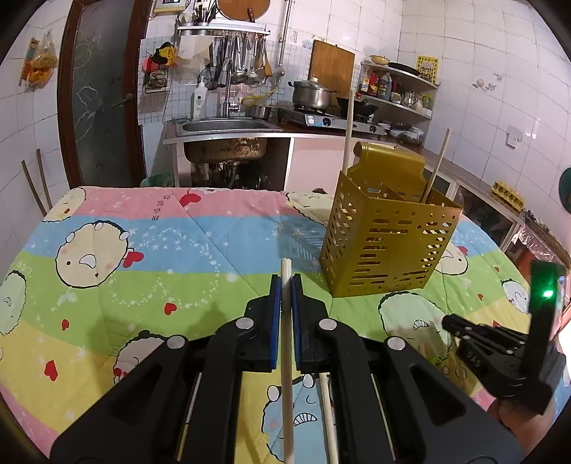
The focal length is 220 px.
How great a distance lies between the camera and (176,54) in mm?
820

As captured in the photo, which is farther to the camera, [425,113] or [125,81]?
[425,113]

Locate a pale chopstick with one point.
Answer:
(286, 375)

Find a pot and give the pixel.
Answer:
(310,94)

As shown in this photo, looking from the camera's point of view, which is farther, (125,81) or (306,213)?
(125,81)

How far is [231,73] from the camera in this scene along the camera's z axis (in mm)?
1081

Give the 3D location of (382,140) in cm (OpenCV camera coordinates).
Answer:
(70.2, -63.0, 139.7)

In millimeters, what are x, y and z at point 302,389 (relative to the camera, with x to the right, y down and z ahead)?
(15, 143, 156)

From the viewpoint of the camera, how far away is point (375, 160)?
0.792 feet

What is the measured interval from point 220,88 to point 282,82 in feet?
1.479

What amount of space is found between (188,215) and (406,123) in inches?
87.33

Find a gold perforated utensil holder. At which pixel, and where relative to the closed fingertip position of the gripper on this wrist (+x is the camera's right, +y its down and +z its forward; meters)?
(385, 235), offset (0.102, -0.027, 0.077)

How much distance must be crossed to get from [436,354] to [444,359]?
0.015 metres

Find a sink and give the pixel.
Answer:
(225, 125)

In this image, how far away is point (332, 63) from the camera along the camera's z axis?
1395 mm

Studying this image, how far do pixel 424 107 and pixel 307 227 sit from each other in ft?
6.586

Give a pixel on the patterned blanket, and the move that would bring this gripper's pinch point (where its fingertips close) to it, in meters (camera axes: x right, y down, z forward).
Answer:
(150, 235), offset (-0.201, -0.023, 0.154)

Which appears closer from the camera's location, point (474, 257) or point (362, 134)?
point (474, 257)

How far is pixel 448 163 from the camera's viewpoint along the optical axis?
1368mm

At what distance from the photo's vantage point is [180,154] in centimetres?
98.6

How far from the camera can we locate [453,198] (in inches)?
44.38

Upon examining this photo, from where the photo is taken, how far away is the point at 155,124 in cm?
113.4
